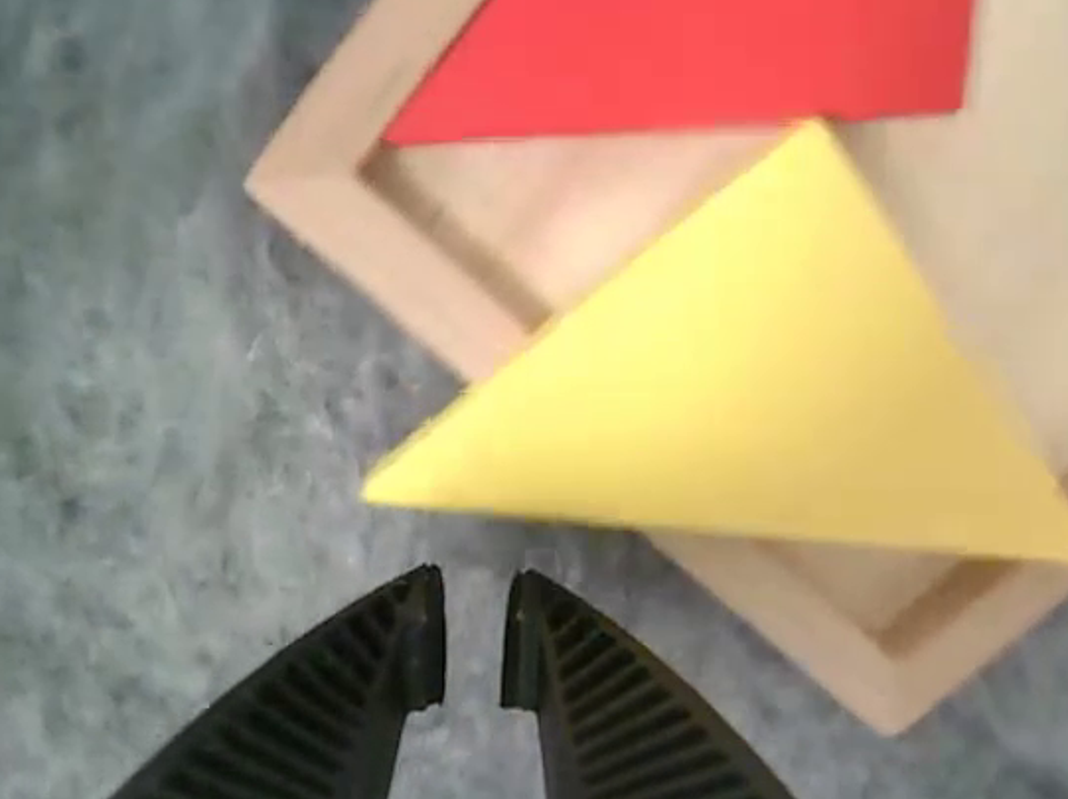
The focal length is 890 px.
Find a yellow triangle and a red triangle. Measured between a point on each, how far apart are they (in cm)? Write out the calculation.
Yellow triangle: at (751, 375), depth ≈ 10.9 cm
Red triangle: at (691, 52), depth ≈ 10.4 cm
Gap across the image ≈ 3.8 cm
Depth gap = 10.9 - 10.4 = 0.5 cm
Distance = √(gap across the image² + depth gap²) = √(3.8² + 0.5²) = 3.8 cm
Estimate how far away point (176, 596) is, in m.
0.14
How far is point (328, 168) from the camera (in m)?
0.11
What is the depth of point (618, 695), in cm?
10.1
